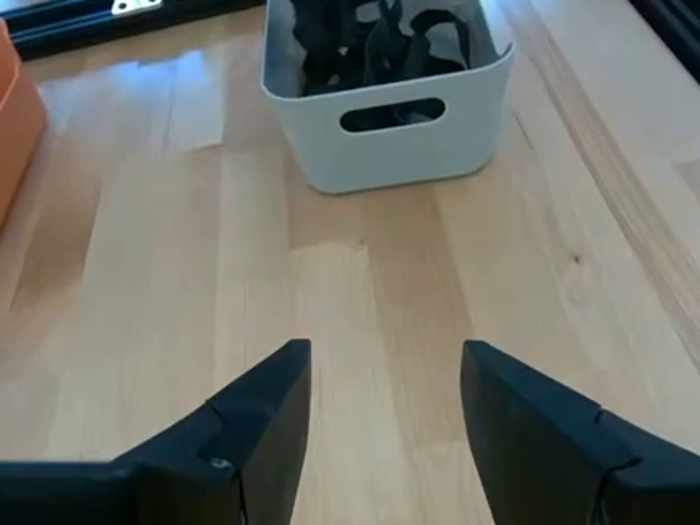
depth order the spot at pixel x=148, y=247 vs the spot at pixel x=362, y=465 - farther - The spot at pixel x=148, y=247
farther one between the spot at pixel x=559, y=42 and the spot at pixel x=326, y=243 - The spot at pixel x=559, y=42
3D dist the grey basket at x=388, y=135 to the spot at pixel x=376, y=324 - 10.8cm
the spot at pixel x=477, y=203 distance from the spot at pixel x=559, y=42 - 17.2cm
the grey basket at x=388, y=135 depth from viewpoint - 30.1cm
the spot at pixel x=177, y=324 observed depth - 30.4cm
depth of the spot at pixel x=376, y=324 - 28.4cm
